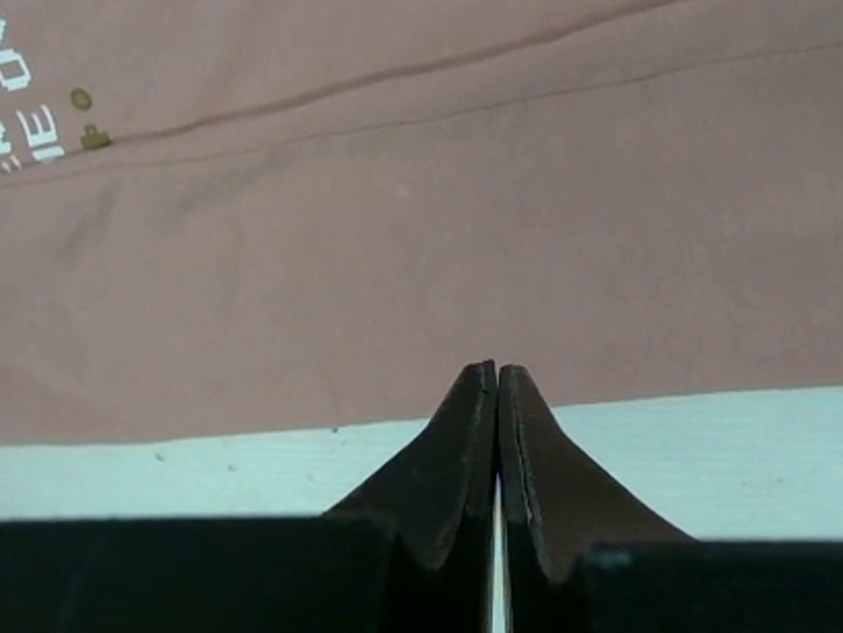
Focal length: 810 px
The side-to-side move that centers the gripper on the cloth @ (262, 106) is 7.3 cm to the left.
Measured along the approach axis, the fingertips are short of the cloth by 11.9 cm.
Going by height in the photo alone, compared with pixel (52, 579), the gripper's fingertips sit higher.
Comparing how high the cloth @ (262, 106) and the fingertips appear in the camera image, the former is higher.
